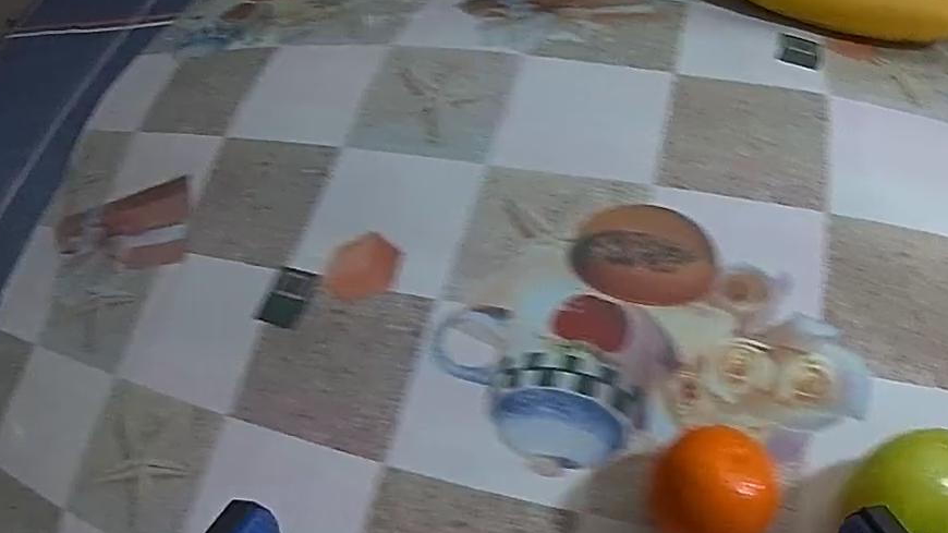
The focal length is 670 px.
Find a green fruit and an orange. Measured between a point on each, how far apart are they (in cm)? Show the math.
Green fruit: at (931, 474), depth ≈ 15.8 cm
Orange: at (713, 484), depth ≈ 16.9 cm
Offset across the image ≈ 6.1 cm
Depth offset = 16.9 − 15.8 = 1.1 cm
Distance = √(offset across the image² + depth offset²) = √(6.1² + 1.1²) = 6.2 cm
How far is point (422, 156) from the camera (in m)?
0.269
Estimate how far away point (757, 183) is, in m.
0.244
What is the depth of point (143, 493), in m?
0.214
